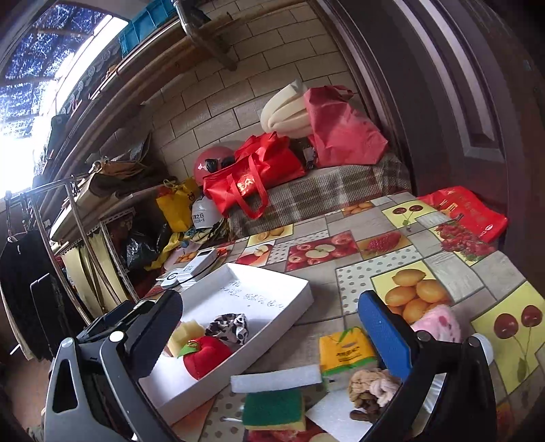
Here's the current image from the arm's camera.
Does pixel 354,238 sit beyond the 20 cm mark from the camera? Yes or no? yes
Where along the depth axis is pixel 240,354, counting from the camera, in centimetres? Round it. The camera is 22 cm from pixel 240,354.
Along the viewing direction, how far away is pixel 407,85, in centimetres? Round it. Its depth is about 50 cm.
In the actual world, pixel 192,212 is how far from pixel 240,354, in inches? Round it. The distance is about 36 in.
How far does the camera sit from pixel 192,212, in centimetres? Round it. Depth: 102 cm.
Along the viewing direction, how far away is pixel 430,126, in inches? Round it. About 21 in from the camera.
